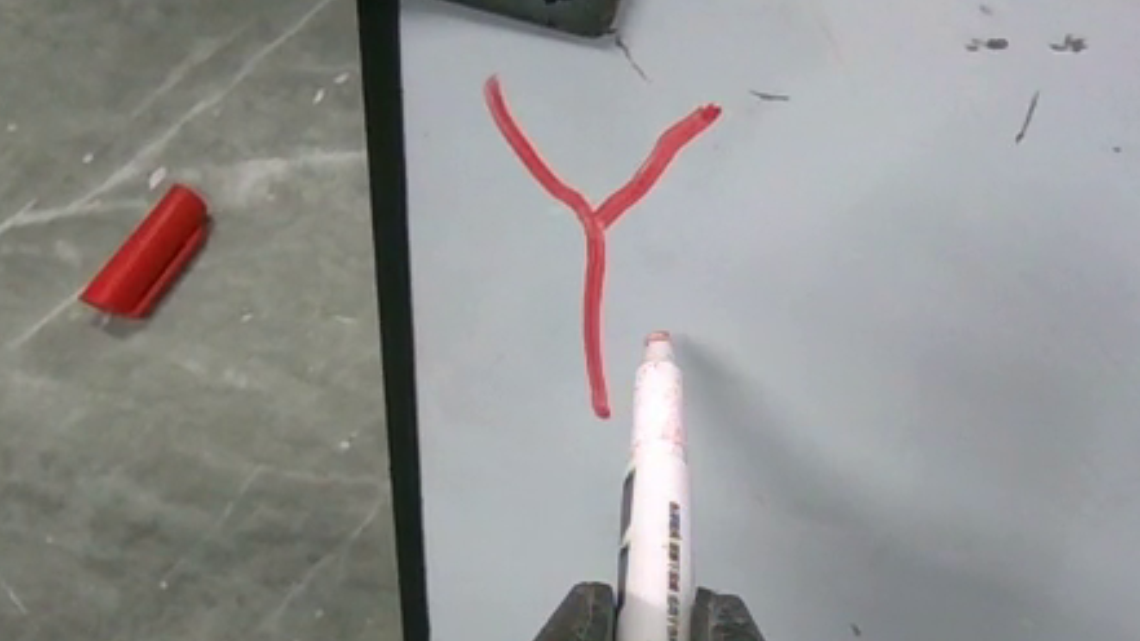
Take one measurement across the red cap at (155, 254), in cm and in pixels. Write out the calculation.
Actual size ~ 4.0 cm
Endpoints: (108, 312), (201, 200)
Size in pixels = sqrt((201 - 108)**2 + (312 - 200)**2) = 146 px
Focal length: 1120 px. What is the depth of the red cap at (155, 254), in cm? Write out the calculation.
Depth = focal length * actual size / size in pixels = 1120 * 4.0 / 146 = 30.7 cm
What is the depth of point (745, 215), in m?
0.19
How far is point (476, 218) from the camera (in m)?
0.19
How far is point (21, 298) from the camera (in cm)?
31.0
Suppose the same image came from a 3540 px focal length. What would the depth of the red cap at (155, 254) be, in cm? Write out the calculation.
Depth = focal length * actual size / size in pixels = 3540 * 4.0 / 146 = 97.0 cm
